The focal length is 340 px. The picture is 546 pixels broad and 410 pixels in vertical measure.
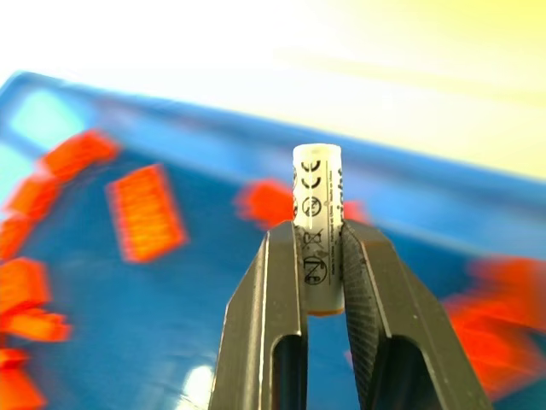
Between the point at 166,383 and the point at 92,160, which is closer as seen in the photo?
the point at 166,383

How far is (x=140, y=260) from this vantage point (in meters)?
0.20

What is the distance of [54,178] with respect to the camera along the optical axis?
9.63 inches

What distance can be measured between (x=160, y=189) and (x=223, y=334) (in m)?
0.17

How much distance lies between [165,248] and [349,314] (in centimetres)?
14.8

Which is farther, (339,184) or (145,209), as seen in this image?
(145,209)

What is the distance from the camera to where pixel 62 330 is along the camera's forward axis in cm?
20.0

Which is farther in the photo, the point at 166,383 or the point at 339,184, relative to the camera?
the point at 166,383

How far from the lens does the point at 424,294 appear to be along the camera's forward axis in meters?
0.06

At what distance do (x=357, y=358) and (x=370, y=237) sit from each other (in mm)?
27

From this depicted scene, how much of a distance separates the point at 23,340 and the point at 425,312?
236 mm

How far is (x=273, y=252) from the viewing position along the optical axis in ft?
0.25

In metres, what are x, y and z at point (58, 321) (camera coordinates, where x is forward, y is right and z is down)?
(0.203, -0.128, 0.071)

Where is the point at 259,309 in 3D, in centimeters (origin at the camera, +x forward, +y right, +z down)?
(6.2, -0.2, 1.9)

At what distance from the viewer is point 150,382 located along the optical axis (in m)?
0.18

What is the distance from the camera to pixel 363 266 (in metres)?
0.07

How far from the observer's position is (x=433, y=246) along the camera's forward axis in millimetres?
159

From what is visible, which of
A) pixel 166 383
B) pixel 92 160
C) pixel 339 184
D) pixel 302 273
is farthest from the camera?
pixel 92 160

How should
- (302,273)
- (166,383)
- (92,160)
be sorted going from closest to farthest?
(302,273) < (166,383) < (92,160)

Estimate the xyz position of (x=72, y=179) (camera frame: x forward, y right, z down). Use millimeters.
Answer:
(241, -141, -18)

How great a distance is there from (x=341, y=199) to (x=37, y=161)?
0.25 m

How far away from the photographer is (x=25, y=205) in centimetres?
24.2

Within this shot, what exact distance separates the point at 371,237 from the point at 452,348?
0.03 metres
